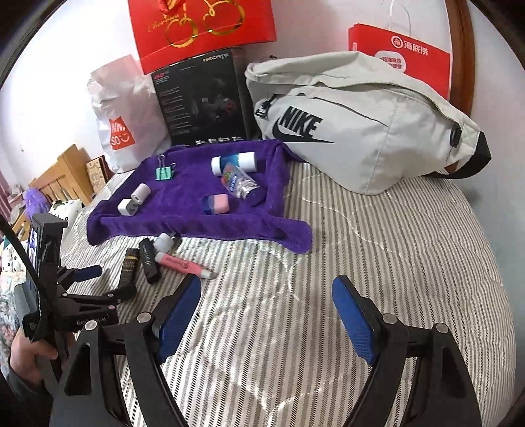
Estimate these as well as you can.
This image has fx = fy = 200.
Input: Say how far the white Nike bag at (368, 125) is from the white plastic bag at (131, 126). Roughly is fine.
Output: approximately 0.48 m
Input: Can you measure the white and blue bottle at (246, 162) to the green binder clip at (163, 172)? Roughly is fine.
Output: approximately 0.19 m
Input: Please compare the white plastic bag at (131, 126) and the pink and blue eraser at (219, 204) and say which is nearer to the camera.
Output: the pink and blue eraser
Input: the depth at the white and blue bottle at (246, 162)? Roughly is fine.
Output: approximately 0.32 m
